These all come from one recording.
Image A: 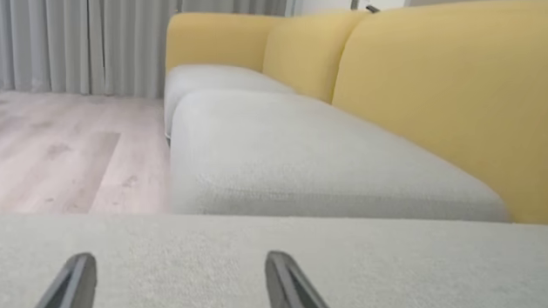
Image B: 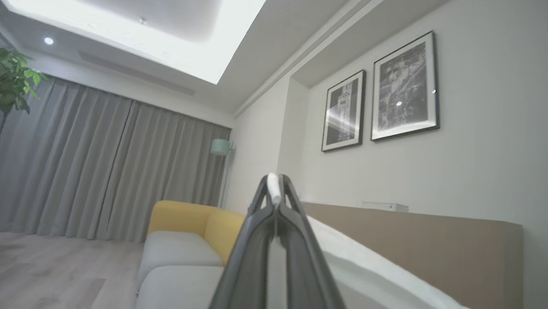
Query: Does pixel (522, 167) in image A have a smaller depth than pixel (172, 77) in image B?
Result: yes
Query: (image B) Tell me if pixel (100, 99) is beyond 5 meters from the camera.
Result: no
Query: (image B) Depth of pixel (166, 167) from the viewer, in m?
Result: approximately 3.28 meters
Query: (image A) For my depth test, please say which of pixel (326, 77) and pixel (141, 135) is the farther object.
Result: pixel (141, 135)
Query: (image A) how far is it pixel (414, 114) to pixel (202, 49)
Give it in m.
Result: approximately 2.01 meters
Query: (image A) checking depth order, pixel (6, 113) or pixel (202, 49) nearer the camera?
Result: pixel (6, 113)
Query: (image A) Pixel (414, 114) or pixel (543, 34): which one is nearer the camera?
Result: pixel (543, 34)
